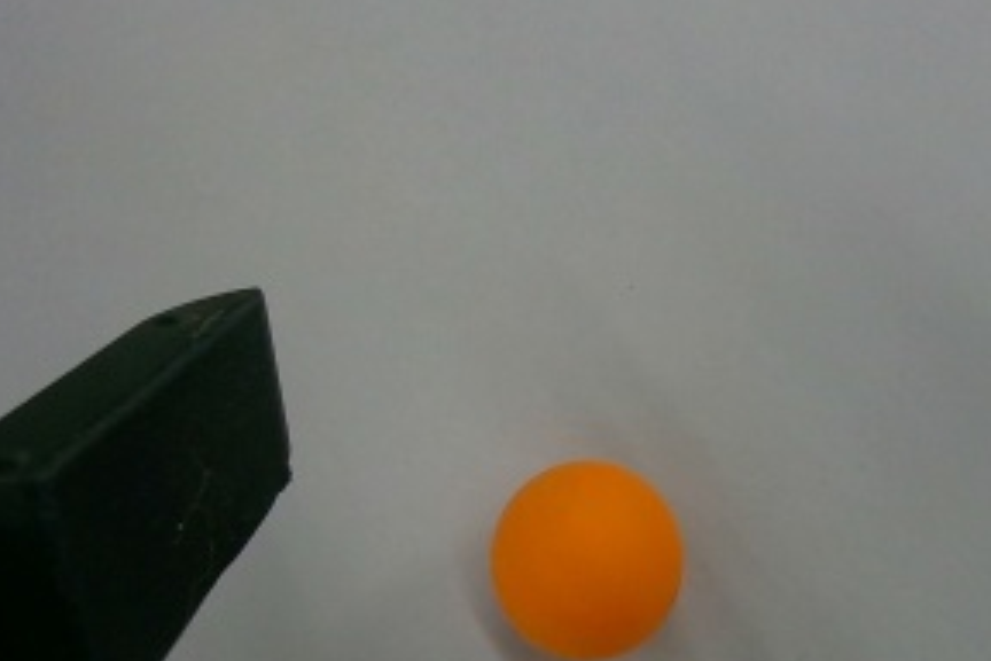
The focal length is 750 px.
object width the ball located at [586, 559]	3.8 cm
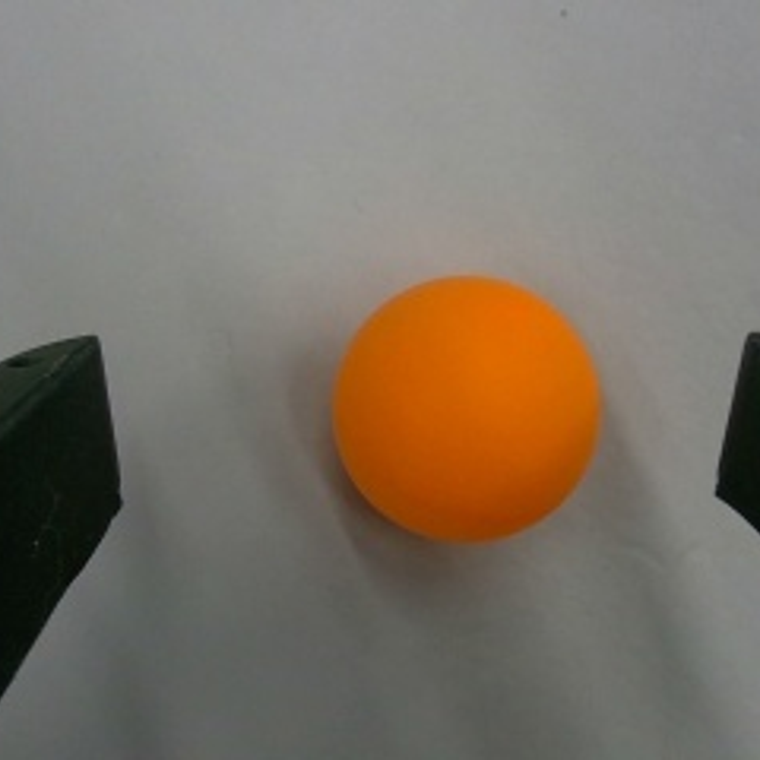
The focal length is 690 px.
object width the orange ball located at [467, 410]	3.8 cm
